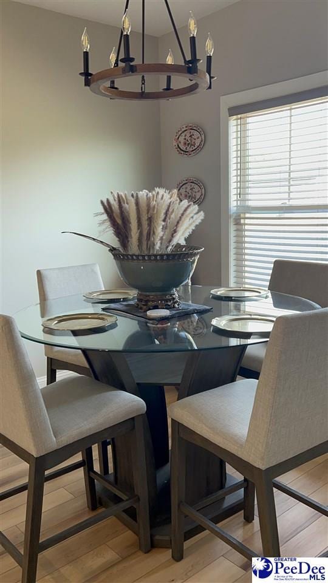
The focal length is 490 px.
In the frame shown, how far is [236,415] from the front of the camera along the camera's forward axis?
1712 millimetres

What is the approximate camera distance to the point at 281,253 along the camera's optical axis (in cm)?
333

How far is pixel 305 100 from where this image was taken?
118 inches

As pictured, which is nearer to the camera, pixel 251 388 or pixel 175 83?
pixel 251 388

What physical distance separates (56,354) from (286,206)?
176 centimetres

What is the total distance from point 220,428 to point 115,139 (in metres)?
2.77

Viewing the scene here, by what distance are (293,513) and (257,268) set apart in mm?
1770

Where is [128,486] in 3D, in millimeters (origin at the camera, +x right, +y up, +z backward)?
(-154, -844, -2125)

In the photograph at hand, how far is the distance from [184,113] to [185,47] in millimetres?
491

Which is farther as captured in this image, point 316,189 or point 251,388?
point 316,189

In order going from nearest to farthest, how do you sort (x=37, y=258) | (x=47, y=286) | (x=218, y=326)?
(x=218, y=326) < (x=47, y=286) < (x=37, y=258)

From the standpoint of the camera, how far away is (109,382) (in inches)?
82.9

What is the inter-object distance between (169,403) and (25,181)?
1.83 metres

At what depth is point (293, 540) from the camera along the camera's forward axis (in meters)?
1.98

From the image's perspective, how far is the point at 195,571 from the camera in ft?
6.05

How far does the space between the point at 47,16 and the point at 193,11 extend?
3.30 ft

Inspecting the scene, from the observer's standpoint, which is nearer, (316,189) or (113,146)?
(316,189)

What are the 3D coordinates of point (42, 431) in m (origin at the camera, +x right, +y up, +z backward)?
(-0.40, -0.46, -1.61)

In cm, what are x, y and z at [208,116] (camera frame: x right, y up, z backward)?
(33, 131, -367)

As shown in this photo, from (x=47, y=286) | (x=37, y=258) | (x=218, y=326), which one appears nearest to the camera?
(x=218, y=326)

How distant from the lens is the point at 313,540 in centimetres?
197

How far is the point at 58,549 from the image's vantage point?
199 centimetres

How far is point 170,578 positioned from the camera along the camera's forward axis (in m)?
1.81
